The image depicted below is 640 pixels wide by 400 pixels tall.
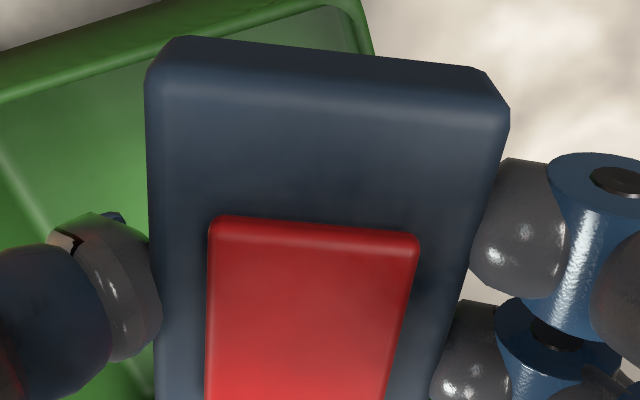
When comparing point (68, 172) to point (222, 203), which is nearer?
point (222, 203)

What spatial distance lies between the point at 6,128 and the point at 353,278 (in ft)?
0.452

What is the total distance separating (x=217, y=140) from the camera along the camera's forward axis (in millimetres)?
81

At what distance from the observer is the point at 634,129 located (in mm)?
186

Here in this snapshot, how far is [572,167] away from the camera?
9.2 cm

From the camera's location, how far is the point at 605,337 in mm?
84

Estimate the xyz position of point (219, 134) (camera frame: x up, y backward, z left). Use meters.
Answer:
(0.009, -0.080, 0.013)

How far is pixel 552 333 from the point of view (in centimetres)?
10.3

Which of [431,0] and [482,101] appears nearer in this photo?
[482,101]

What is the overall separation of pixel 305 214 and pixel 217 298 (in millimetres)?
18

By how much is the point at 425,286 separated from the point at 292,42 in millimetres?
96

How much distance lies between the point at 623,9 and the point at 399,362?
0.409 ft

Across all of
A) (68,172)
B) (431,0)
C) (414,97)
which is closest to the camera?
(414,97)

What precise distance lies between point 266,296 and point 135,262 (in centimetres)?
2.2

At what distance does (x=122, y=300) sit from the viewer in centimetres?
9.0

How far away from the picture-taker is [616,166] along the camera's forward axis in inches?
3.66

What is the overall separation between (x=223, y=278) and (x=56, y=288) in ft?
0.076

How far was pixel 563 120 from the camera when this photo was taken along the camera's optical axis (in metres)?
0.184

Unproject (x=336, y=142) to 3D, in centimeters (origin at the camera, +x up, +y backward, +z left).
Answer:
(0.8, -8.1, -0.2)

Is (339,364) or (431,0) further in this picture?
(431,0)

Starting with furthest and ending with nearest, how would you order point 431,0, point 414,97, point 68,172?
point 68,172, point 431,0, point 414,97

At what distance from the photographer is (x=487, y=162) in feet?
0.272

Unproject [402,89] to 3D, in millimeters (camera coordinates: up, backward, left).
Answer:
(14, -80, -11)
